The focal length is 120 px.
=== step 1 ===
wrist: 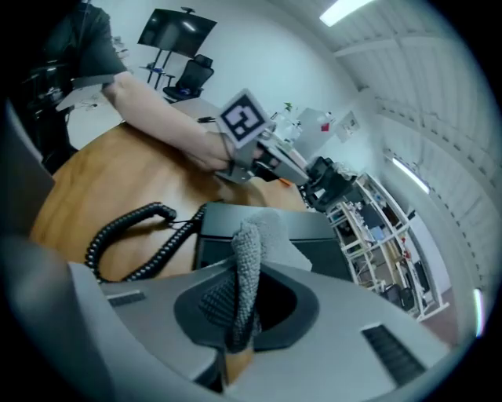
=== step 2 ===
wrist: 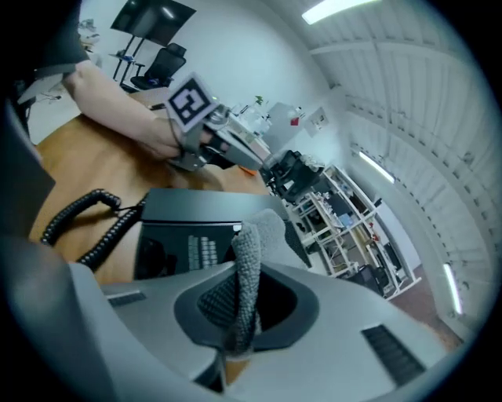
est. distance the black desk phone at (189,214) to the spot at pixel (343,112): 361.2 cm
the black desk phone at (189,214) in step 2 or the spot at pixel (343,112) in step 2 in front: The black desk phone at (189,214) in step 2
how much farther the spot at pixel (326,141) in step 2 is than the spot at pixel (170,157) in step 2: 232.6 cm
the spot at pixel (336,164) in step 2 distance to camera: 314.3 cm
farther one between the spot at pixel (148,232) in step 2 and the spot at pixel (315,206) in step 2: The spot at pixel (315,206) in step 2
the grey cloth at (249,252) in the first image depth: 8.7 cm
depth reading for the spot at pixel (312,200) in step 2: 257.5 cm
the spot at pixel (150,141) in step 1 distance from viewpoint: 17.3 cm
